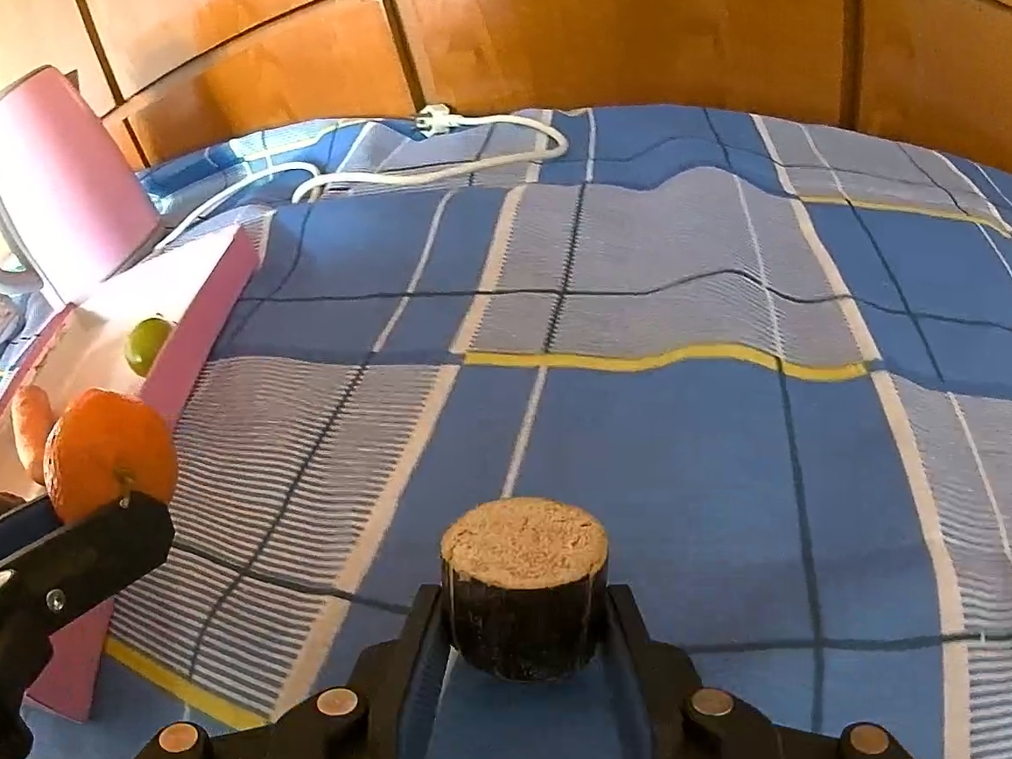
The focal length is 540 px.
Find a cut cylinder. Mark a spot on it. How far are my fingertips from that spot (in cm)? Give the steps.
Where the fingertips would meet: at (526, 604), depth ≈ 12.9 cm
Cut cylinder: at (522, 561), depth ≈ 10.2 cm
Ahead = object depth - fingertip depth = 10.2 - 12.9 = -2.7 cm
Right of the fingertips ≈ -0.1 cm
Down from the fingertips ≈ -1.6 cm
Straight-line distance = √(ahead² + right² + down²) = √((-2.7)² + (-0.1)² + (-1.6)²) = 3.1 cm
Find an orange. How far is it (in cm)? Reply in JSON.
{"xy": [108, 446], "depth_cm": 9.9}
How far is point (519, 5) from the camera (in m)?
0.327
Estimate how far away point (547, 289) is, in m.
0.236
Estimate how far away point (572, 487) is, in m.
0.164
